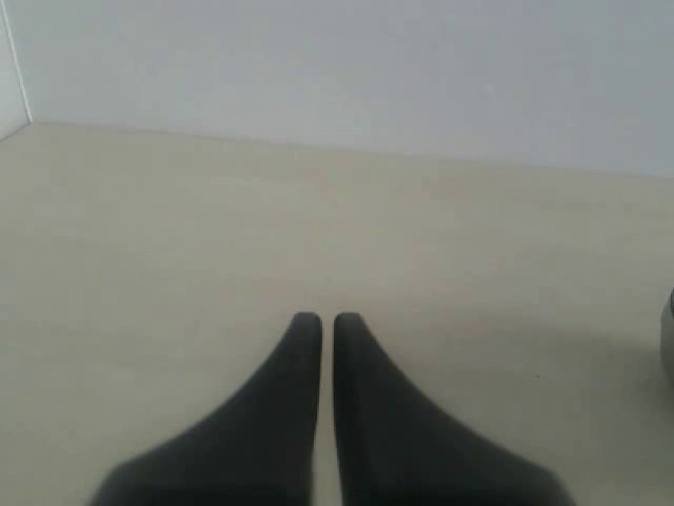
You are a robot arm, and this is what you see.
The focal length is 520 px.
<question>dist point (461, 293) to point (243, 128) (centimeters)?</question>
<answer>37.6 cm</answer>
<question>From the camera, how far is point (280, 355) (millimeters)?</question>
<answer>91 mm</answer>
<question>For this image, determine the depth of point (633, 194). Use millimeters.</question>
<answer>627 mm</answer>
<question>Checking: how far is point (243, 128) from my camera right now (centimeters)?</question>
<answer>67.5 cm</answer>
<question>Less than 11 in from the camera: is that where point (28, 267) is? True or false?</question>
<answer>False</answer>
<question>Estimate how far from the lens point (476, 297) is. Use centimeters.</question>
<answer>43.4 cm</answer>
